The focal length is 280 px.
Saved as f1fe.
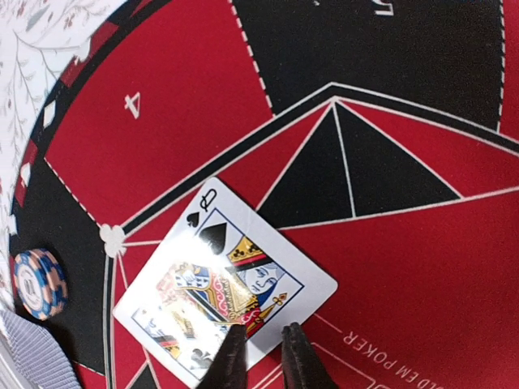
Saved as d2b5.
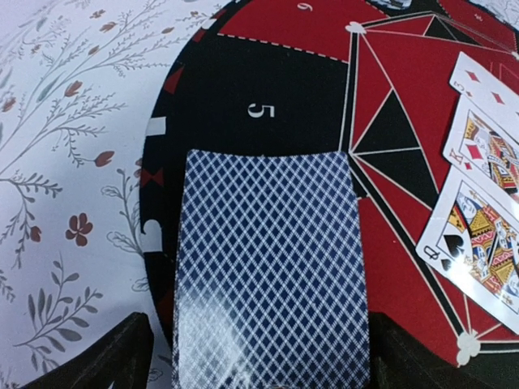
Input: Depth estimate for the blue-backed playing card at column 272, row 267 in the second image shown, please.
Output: 0.084 meters.
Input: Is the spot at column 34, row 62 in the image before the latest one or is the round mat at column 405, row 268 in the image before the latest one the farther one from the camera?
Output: The spot at column 34, row 62 in the image before the latest one sits farther back.
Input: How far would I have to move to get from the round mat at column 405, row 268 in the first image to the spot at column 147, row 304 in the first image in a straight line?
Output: The distance is about 0.107 meters.
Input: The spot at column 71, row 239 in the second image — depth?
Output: Its depth is about 0.112 meters.
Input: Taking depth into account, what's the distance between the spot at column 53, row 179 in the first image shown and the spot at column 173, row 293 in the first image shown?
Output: About 0.093 meters apart.
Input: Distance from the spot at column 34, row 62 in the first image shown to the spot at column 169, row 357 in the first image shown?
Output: Roughly 0.204 meters.
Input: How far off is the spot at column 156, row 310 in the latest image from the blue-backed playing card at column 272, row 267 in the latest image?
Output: My estimate is 0.053 meters.
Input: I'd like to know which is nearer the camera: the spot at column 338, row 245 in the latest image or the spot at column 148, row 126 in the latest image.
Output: That's the spot at column 338, row 245 in the latest image.
